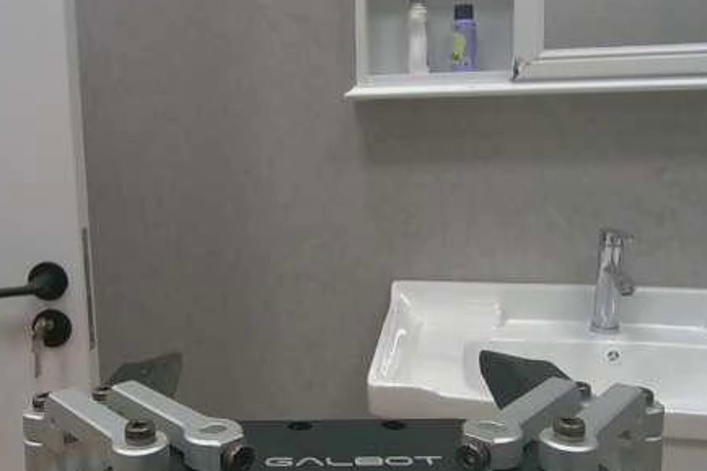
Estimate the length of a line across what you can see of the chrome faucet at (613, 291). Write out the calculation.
Physical span ≈ 18.6 cm
Opposite edges: (610, 331), (620, 230)
Span in pixels = √((620 - 610)² + (331 - 230)²) = 101 px
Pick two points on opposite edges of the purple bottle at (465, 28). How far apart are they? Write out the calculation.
Physical span ≈ 11.7 cm
Opposite edges: (465, 4), (465, 70)
Span in pixels = 70 - 4 = 66 px
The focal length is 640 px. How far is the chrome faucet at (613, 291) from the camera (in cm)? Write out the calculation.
Depth = focal length · physical span / span in pixels = 640 · 18.6 / 101 = 117.9 cm
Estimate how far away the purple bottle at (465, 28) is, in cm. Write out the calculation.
Depth = focal length · physical span / span in pixels = 640 · 11.7 / 66 = 113.5 cm
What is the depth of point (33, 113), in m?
0.792
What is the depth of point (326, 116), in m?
1.275
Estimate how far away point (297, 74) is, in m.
1.277
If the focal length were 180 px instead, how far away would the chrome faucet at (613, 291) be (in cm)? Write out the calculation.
Depth = focal length · physical span / span in pixels = 180 · 18.6 / 101 = 33.1 cm
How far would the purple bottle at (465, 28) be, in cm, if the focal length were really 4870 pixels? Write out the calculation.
Depth = focal length · physical span / span in pixels = 4870 · 11.7 / 66 = 863.3 cm
